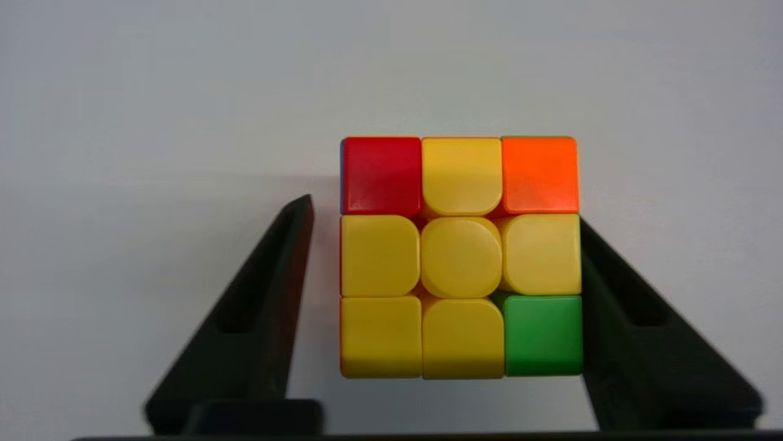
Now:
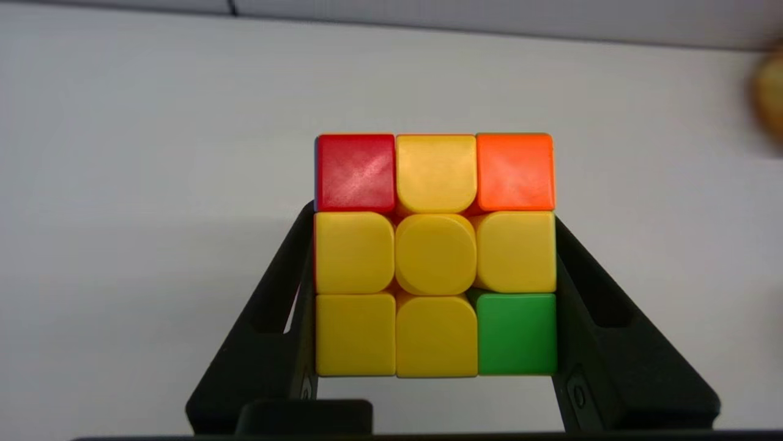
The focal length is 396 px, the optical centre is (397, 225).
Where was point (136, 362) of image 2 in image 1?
[94, 371]
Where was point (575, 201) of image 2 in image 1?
[726, 172]
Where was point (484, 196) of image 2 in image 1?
moved
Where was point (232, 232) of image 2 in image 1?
[224, 198]
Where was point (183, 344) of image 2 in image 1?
[156, 350]
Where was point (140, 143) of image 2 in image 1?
[98, 66]
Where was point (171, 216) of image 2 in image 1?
[141, 172]
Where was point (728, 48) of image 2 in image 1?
out of view
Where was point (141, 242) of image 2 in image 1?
[101, 207]
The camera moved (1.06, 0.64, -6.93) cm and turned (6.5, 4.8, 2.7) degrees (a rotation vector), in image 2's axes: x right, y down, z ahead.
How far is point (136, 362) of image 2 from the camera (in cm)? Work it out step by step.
In image 1: (94, 371)
Lens distortion: small
With the camera's turn undone = (94, 371) rotated by (-6.5, -4.8, -2.7) degrees = (28, 455)
Disparity in x = 28 - 136 = -108 px
Pixels from centre = 28 - 397 = -369 px
Depth = (focal length · move right - pixels from centre · move ahead) / disparity = (396 · 1.06 - (-369) · (-6.93)) / (-108) = (419.76 - 2557.17) / (-108) = -2137.41 / (-108) = 19.8 cm
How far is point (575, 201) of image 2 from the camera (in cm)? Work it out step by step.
In image 1: (726, 172)
Lens distortion: small
With the camera's turn undone = (726, 172) rotated by (-6.5, -4.8, -2.7) degrees = (669, 206)
Disparity in x = 669 - 575 = 94 px
Pixels from centre = 669 - 397 = 272 px
Depth = (focal length · move right - pixels from centre · move ahead) / disparity = (396 · 1.06 - 272 · (-6.93)) / 94 = (419.76 - (-1884.96)) / 94 = 2304.72 / 94 = 24.5 cm
